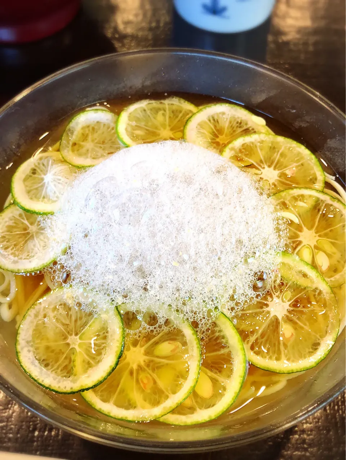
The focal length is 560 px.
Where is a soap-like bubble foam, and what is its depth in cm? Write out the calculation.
Location: (168, 231)
Endpoints: (52, 220), (281, 243)
Span in the image = sqrt((281 - 52)^2 + (243 - 220)^2) = 230 px
Actual span ≈ 9.7 cm
Distance from the camera = focal length * actual span / span in the image = 560 * 9.7 / 230 = 23.6 cm
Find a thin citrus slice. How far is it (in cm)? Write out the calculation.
Location: (291, 319)
Endpoints: (269, 370), (312, 267)
Span in the image = sqrt((312 - 269)^2 + (370 - 267)^2) = 112 px
Actual span ≈ 4.5 cm
Distance from the camera = focal length * actual span / span in the image = 560 * 4.5 / 112 = 22.5 cm
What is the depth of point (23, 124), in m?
0.270
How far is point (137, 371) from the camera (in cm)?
22.0
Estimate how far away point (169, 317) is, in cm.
22.7
